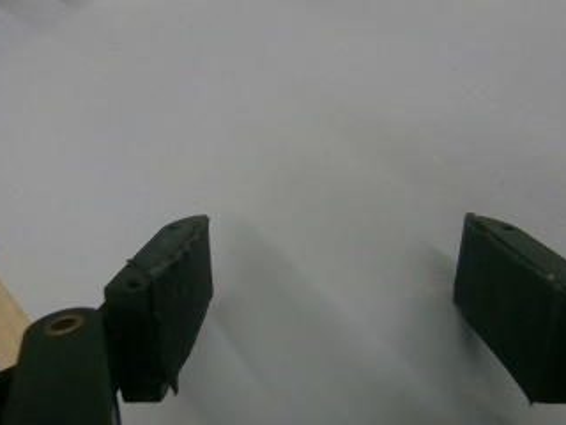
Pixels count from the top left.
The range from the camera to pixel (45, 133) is 5.8 inches.
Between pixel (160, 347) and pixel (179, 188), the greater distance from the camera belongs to pixel (179, 188).
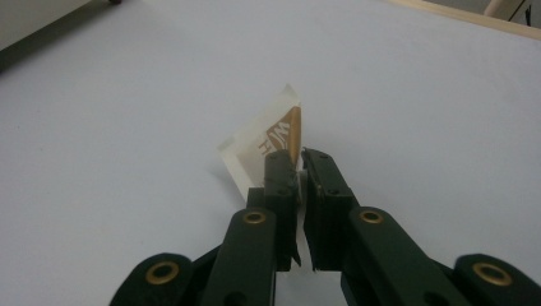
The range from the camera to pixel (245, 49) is 8.6 inches.
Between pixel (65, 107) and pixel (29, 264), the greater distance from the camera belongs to pixel (65, 107).
